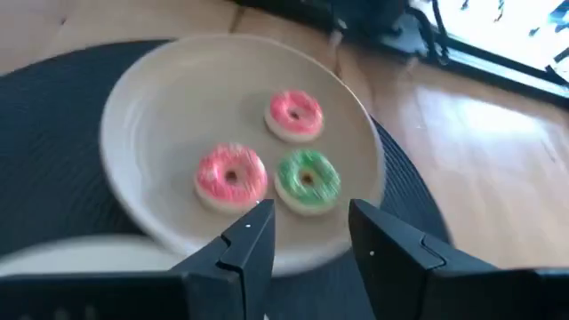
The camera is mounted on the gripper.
Which half of the photo could you skip when looking for the part of the cream plate seen at <188, 100>, right or left? -> right
If you spun the picture half a turn, which of the pink sprinkled donut seen at <293, 114> or the green-white donut seen at <307, 179> would sit lower in the frame? -> the pink sprinkled donut
